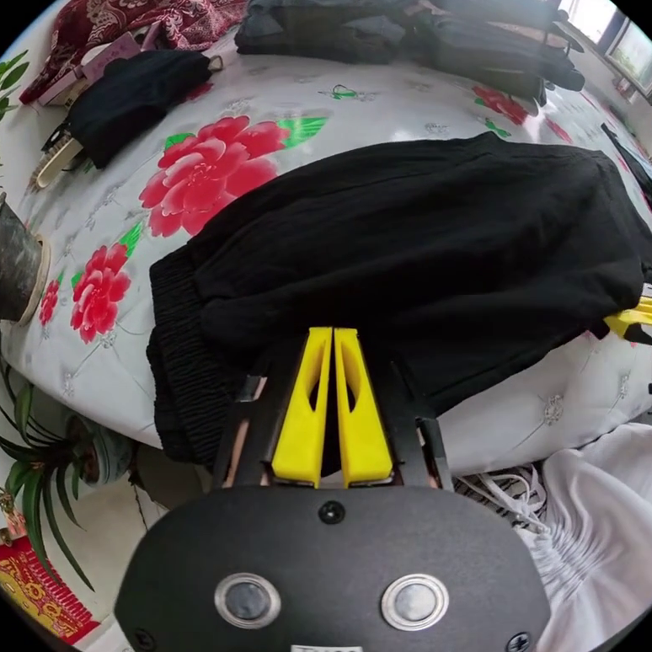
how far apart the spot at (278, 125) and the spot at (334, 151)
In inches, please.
3.9 in
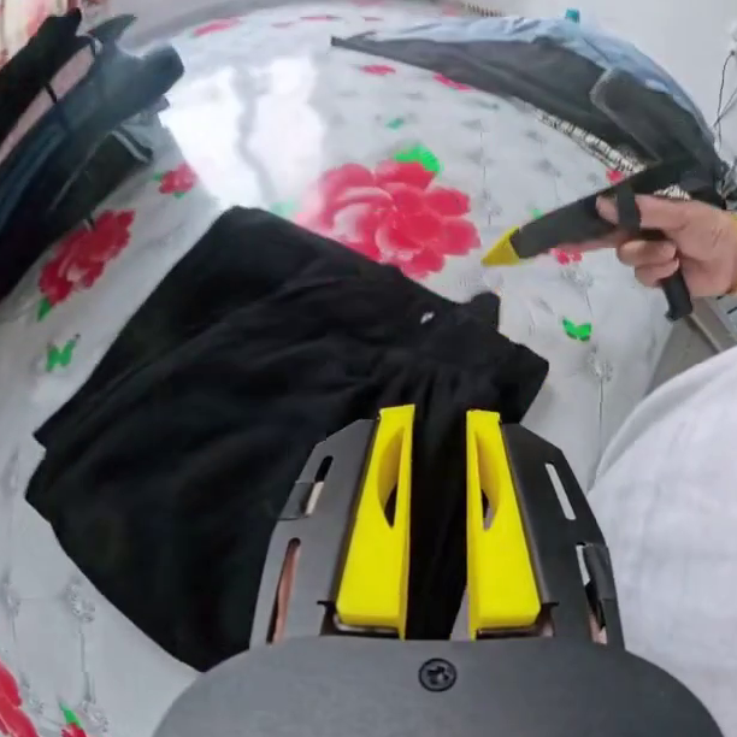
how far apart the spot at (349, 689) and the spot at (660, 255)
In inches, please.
11.1 in
